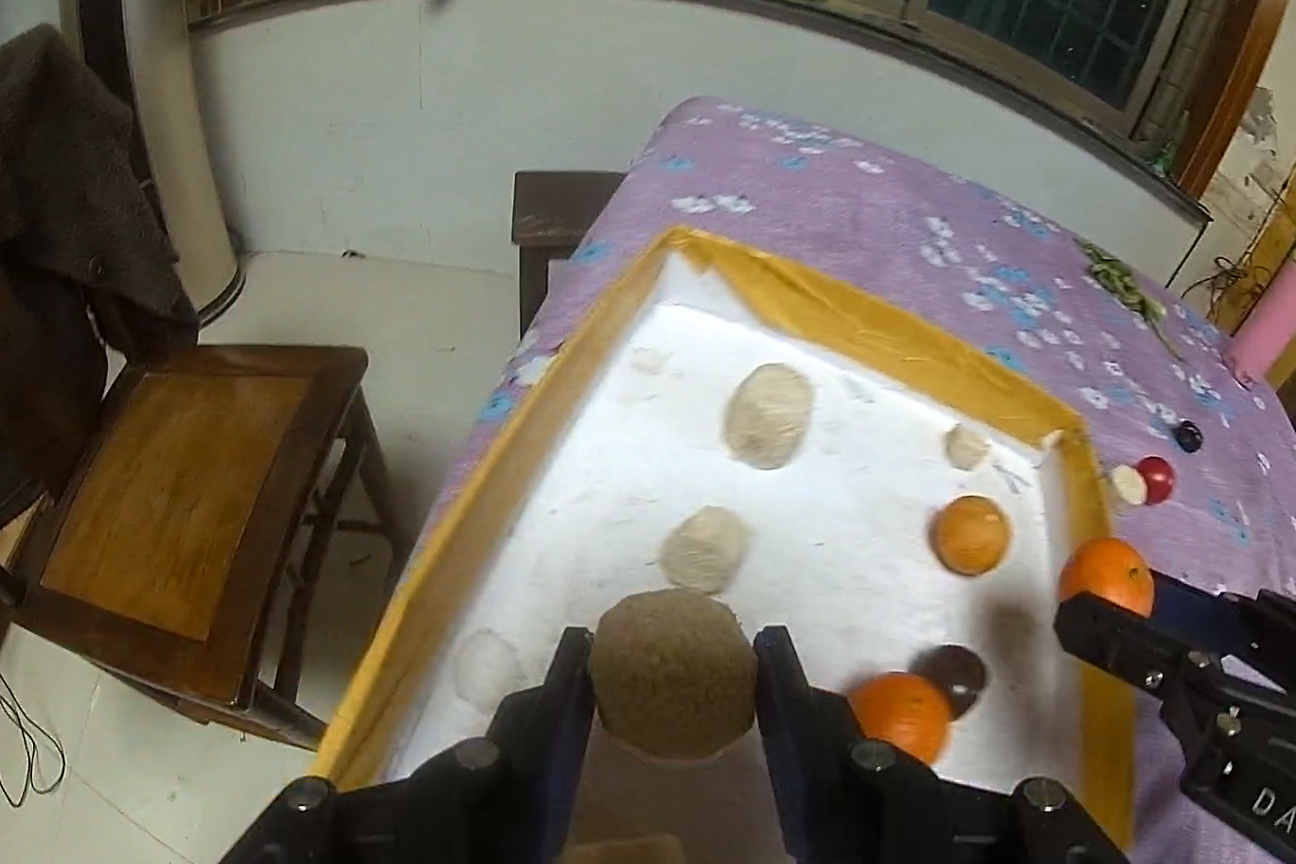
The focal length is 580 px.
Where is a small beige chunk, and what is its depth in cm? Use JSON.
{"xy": [767, 415], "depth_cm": 20.5}
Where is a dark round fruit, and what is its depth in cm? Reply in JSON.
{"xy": [951, 667], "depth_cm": 17.0}
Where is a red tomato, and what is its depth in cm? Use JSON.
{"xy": [1156, 470], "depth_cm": 25.9}
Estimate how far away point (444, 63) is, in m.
0.987
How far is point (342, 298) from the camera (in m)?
1.357
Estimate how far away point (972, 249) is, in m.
0.414
